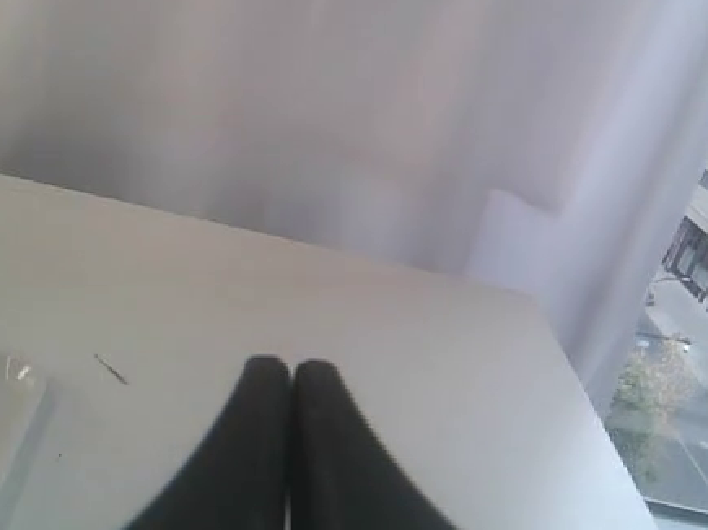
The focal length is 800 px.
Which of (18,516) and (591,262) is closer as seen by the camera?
(18,516)

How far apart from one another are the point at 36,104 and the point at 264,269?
11.23 inches

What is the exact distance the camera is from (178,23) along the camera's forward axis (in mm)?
726

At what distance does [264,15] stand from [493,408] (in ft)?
1.305

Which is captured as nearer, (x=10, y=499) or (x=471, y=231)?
(x=10, y=499)

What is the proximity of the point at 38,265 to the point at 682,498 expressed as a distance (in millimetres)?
1670

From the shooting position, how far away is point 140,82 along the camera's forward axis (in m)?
0.754

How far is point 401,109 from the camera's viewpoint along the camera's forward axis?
0.764 meters

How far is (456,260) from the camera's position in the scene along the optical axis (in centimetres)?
83.9

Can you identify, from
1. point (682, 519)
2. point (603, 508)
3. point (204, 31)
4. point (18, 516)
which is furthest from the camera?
point (682, 519)

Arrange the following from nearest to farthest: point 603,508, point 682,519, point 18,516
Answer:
point 18,516
point 603,508
point 682,519

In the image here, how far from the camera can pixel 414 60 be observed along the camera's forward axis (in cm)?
74.1

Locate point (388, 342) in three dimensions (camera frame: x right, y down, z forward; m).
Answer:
(0.027, 0.062, 0.664)

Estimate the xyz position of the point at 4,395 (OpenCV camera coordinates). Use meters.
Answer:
(-0.207, 0.077, 0.471)

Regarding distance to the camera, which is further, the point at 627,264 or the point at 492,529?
the point at 627,264

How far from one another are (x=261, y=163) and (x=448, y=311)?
233 mm

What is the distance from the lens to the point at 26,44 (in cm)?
73.7

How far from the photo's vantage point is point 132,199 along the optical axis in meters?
0.811

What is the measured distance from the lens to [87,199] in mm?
773

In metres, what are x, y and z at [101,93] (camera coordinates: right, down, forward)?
(-0.246, -0.167, 0.759)

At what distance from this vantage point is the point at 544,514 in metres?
0.516

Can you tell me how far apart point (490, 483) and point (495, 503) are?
0.69 inches

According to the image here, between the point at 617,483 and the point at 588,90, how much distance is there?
14.21 inches
